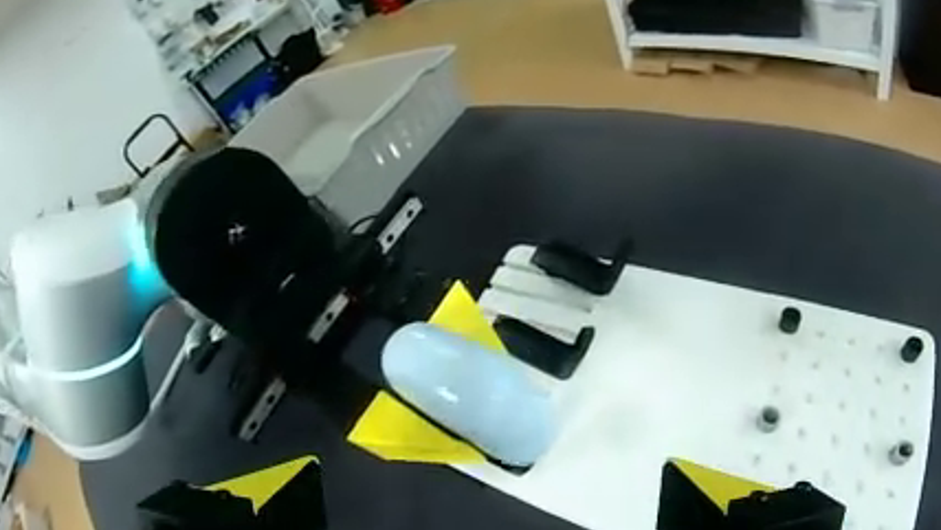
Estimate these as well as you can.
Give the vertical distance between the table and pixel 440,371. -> It's 14.6 cm up.
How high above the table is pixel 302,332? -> It's 12.9 cm up.
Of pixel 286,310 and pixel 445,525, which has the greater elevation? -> It's pixel 286,310.
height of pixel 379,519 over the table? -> It's 0.0 cm up.
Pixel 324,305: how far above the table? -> Its height is 12.9 cm.
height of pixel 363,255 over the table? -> Its height is 12.9 cm.
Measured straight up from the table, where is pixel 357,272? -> It's 12.6 cm up.
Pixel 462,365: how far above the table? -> It's 14.4 cm up.
